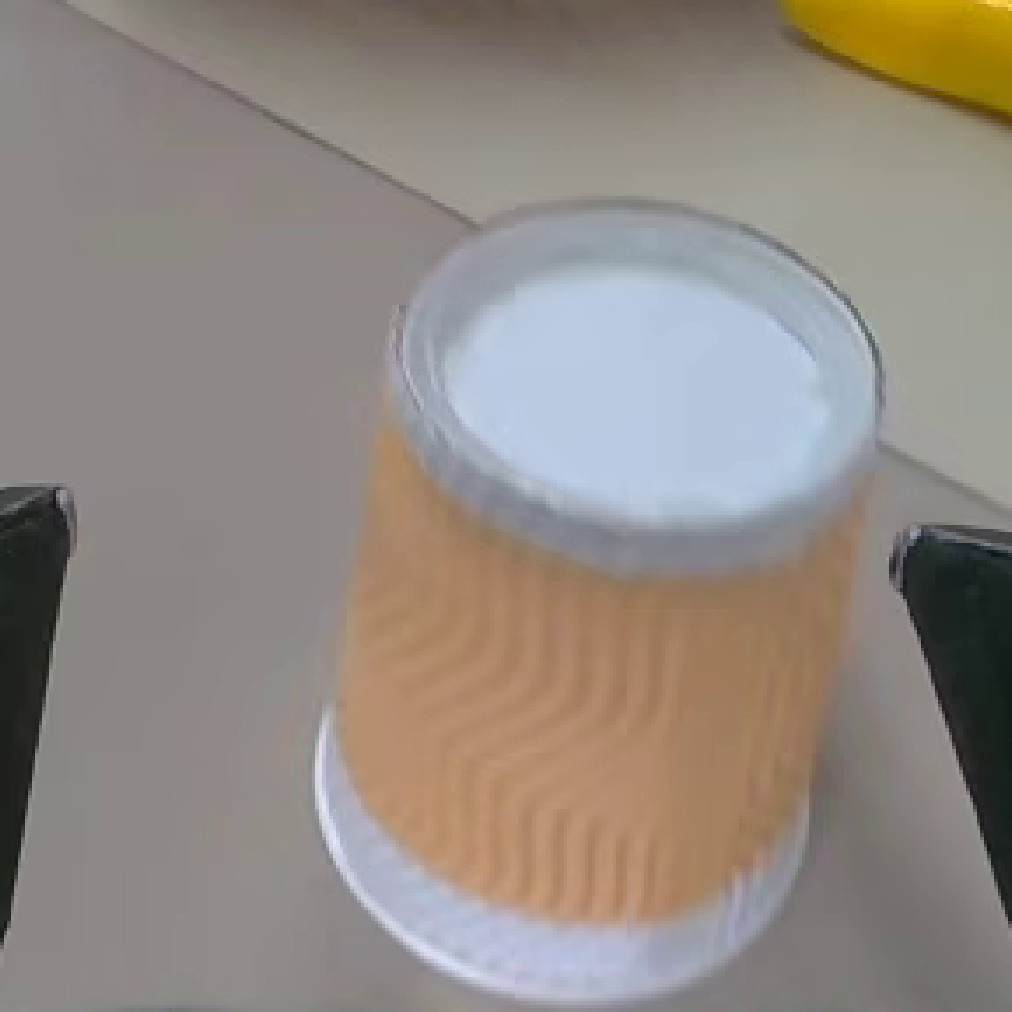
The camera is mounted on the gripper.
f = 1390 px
Question: How much jaw opening does the cup near (x=625, y=453) require? Measure in metres. Leave out the unit.
Answer: 0.058

Question: The cup near (x=625, y=453): how long? Measure in metres. Leave out the unit.
Answer: 0.103

Question: Distance of the cup near (x=625, y=453) from the lens? Measure in metres. Leave out the unit.
Answer: 0.140

